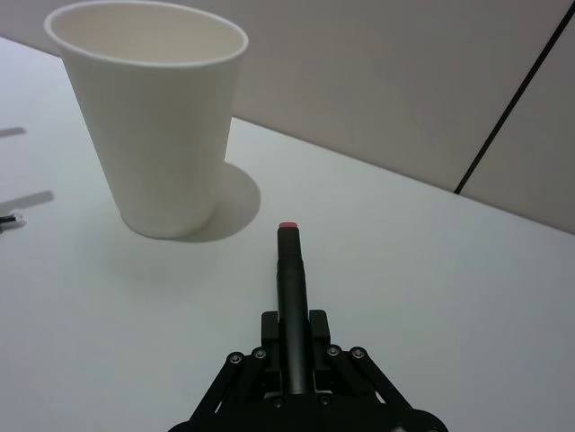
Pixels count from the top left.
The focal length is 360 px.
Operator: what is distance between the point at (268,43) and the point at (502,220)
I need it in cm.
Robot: About 24.9 centimeters.
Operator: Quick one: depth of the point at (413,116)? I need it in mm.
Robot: About 303 millimeters.
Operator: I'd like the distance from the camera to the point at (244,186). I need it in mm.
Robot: About 283 millimeters.
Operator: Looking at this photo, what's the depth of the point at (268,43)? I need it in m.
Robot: About 0.306 meters.
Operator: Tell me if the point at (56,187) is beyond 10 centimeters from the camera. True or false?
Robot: True.
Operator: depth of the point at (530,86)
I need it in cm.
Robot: About 25.7 centimeters.
